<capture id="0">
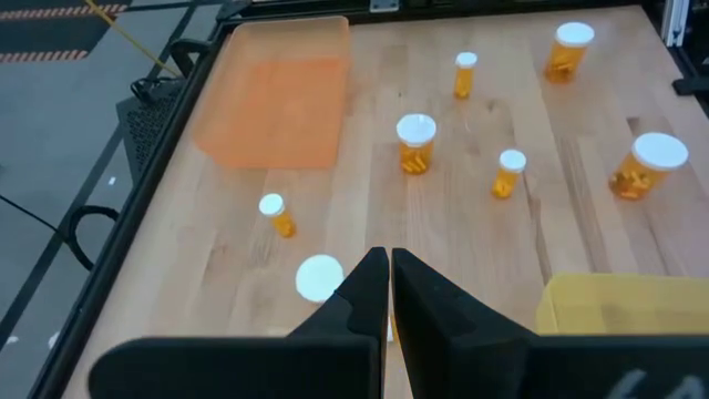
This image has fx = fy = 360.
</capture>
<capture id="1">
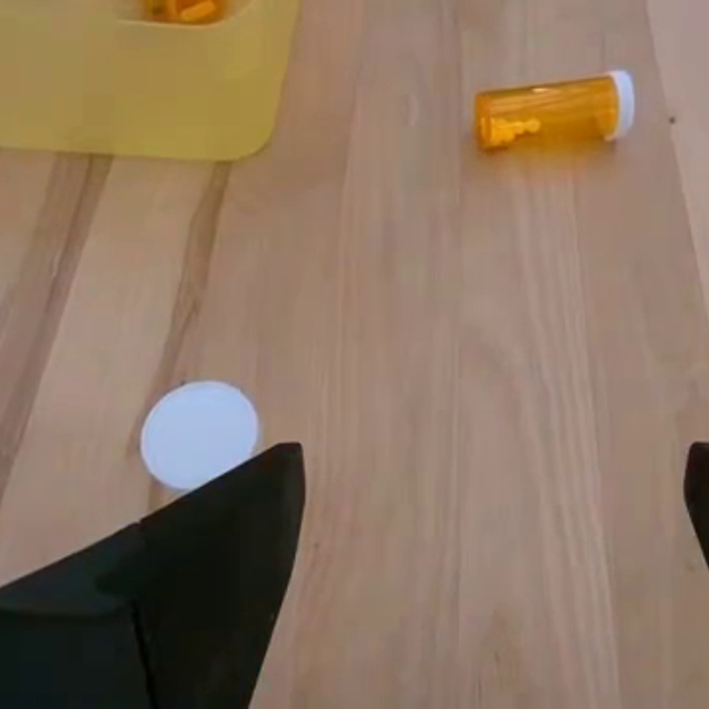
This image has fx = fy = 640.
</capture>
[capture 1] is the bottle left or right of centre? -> right
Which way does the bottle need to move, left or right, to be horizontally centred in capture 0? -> left
